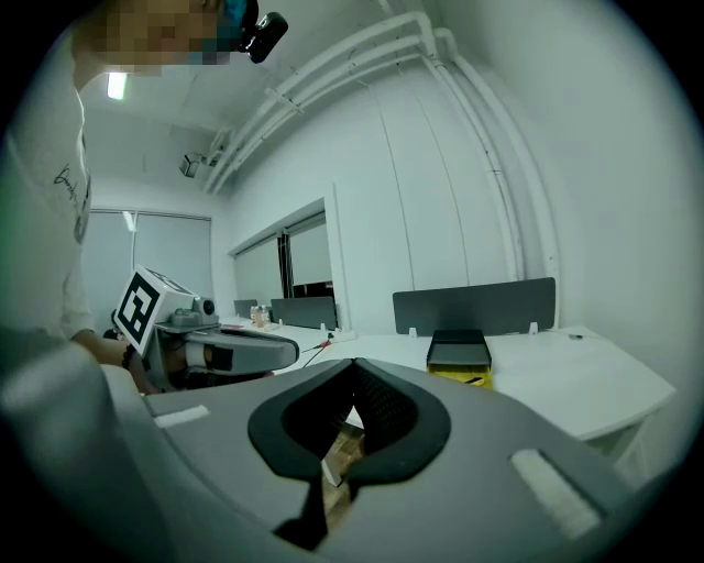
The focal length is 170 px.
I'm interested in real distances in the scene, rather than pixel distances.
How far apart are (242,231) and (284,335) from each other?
1.753 metres

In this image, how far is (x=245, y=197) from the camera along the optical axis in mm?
1978

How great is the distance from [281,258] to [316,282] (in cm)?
56.1

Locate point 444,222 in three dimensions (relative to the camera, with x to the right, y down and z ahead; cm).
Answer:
(50.1, -30.4, 81.6)

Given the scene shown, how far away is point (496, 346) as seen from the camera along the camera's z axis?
537mm

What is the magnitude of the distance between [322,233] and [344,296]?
26.17 inches

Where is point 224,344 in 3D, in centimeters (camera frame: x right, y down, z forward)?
(-10.9, 5.6, 11.5)

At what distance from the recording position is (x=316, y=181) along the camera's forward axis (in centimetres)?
127.1

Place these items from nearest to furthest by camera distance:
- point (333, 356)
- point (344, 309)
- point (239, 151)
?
point (333, 356), point (344, 309), point (239, 151)

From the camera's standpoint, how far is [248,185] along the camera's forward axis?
6.421ft

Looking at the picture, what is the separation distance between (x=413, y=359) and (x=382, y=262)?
593 mm

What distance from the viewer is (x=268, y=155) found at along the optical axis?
1676 millimetres

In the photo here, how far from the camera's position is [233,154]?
1.624 meters

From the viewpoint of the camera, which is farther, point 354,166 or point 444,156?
point 354,166

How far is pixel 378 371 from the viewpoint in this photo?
0.092 m

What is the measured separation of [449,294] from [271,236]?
1901 millimetres

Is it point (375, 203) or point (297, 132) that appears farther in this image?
point (297, 132)

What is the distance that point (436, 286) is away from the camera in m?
0.869

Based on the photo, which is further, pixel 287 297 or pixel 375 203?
pixel 287 297

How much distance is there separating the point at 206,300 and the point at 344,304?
3.332ft

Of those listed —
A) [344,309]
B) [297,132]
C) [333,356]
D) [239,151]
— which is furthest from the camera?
[239,151]

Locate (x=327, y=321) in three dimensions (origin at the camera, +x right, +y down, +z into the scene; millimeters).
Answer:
(-185, 308, 1148)

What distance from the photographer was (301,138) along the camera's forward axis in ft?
4.469
